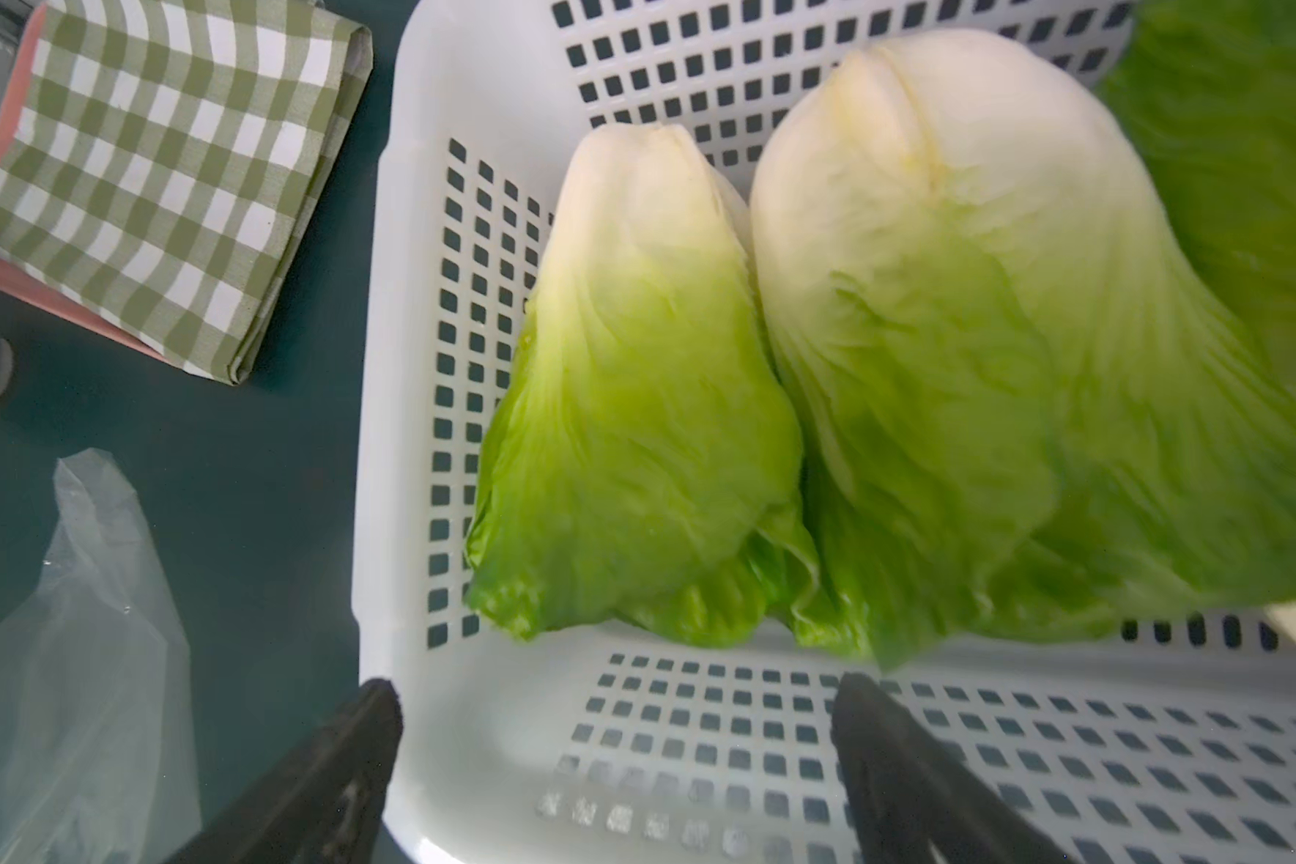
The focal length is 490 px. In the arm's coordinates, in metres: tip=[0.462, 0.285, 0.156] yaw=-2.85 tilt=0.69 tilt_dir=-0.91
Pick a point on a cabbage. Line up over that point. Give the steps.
Cabbage: at (683, 406)
Going straight down, the gripper lands at: (700, 600)
Error right in the picture ≈ 0.011 m, after correcting for the viewing angle (in raw pixels, the point is left of the landing spot)
Error up in the picture ≈ 0.061 m
Picture right, in the arm's axes = (cos(yaw), sin(yaw)) = (cos(-2.85), sin(-2.85)) = (-0.958, -0.287)
Picture up, in the arm's axes = (-sin(yaw), cos(yaw)) = (0.287, -0.958)
Move = error right × picture right + error up × picture up = 0.011 × (-0.958, -0.287) + 0.061 × (0.287, -0.958) = (0.007, -0.062) m
Goal = tip + move = (0.462, 0.285) + (0.007, -0.062) = (0.469, 0.223) m
Length of the move = √(0.007² + (-0.062)²) = 0.062 m
Lined up before moving (within 0.02 m)? 0.062 ≥ 0.02, so no
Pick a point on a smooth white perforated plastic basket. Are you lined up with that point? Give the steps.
Smooth white perforated plastic basket: at (1161, 763)
Going straight down, the gripper lands at: (700, 600)
Error right in the picture ≈ 0.121 m
Error up in the picture ≈ -0.022 m
Picture right, in the arm's axes = (cos(yaw), sin(yaw)) = (cos(-2.85), sin(-2.85)) = (-0.958, -0.287)
Picture up, in the arm's axes = (-sin(yaw), cos(yaw)) = (0.287, -0.958)
Move = error right × picture right + error up × picture up = 0.121 × (-0.958, -0.287) + (-0.022) × (0.287, -0.958) = (-0.122, -0.014) m
Goal = tip + move = (0.462, 0.285) + (-0.122, -0.014) = (0.340, 0.271) m
Length of the move = √((-0.122)² + (-0.014)²) = 0.123 m
Lined up (within 0.02 m)? 0.123 ≥ 0.02, so no
